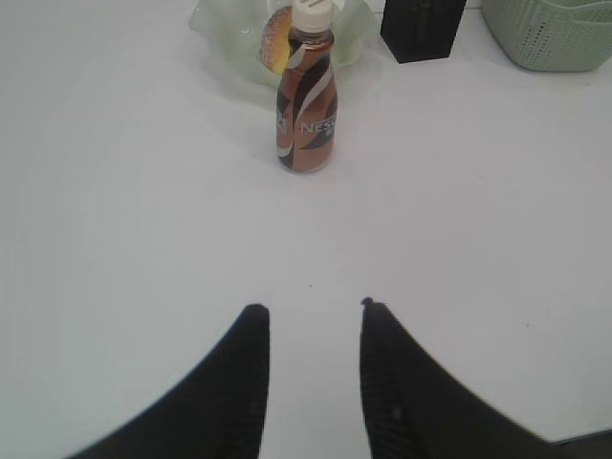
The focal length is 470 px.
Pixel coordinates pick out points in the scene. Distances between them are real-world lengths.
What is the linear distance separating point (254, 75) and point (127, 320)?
321 mm

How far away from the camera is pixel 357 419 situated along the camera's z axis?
0.336 metres

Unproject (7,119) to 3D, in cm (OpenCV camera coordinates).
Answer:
(-31.9, -10.1, 50.6)

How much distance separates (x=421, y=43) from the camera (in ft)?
1.934

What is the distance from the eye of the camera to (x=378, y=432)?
0.099 metres

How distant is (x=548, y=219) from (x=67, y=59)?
1.864ft

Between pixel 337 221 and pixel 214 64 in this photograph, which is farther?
pixel 214 64

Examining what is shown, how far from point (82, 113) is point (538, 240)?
48.5 centimetres

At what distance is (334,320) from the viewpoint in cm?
38.1

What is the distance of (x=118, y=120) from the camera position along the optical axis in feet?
1.683

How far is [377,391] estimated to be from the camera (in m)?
0.099

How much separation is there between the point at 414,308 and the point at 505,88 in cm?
33.9

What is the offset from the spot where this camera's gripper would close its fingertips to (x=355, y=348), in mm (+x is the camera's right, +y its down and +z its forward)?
(35, 73, 247)

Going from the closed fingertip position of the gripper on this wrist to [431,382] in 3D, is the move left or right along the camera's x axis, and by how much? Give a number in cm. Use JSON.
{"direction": "right", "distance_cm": 1.9}

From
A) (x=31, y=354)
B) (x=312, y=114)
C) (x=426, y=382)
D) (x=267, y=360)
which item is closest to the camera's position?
(x=426, y=382)

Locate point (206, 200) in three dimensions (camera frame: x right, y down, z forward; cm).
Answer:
(-9.6, -1.3, 45.1)

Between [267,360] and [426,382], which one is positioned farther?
[267,360]

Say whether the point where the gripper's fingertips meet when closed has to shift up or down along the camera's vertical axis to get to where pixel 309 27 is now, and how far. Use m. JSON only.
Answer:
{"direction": "up", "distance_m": 0.177}

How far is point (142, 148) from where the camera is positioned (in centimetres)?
48.9

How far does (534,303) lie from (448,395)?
366 millimetres

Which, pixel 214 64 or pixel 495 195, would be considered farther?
pixel 214 64

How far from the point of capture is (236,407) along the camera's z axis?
0.077 meters

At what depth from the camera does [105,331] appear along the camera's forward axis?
36.6 cm

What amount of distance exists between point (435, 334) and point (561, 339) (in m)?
0.102

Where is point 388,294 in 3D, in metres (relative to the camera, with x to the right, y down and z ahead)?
(0.069, 0.068, 0.398)

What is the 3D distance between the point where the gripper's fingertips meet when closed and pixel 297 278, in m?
0.283

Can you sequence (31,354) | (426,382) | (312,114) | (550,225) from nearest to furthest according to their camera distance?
(426,382) → (31,354) → (312,114) → (550,225)
